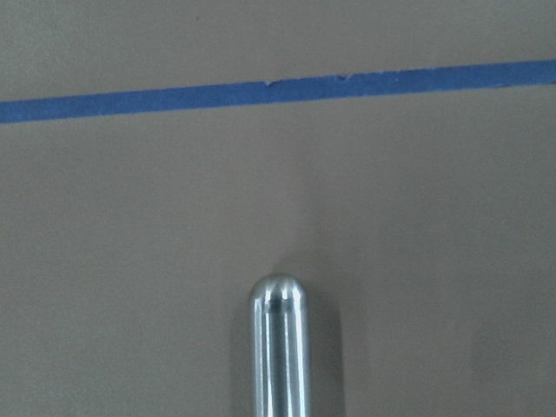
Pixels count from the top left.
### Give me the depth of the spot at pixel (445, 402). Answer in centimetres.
17.1

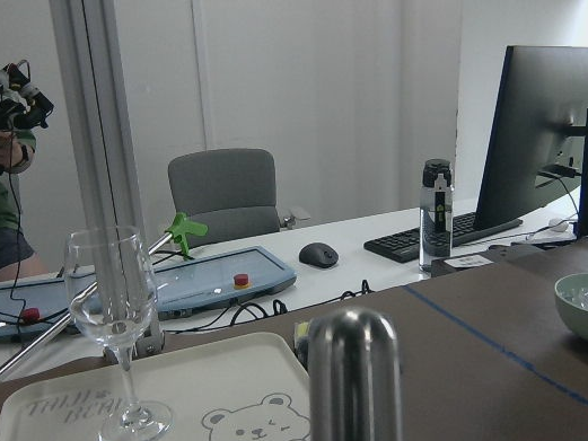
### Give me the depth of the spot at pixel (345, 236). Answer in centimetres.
130.7

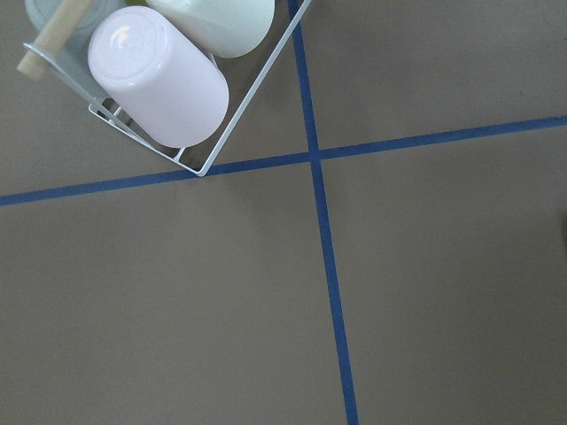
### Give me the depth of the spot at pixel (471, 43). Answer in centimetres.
40.3

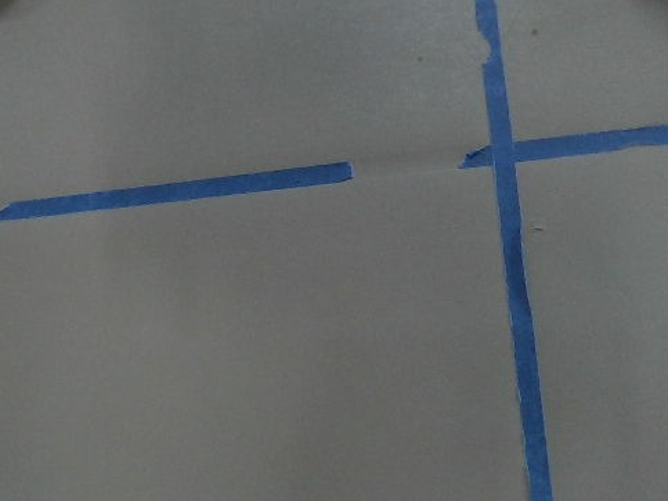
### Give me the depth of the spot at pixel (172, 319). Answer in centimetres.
32.1

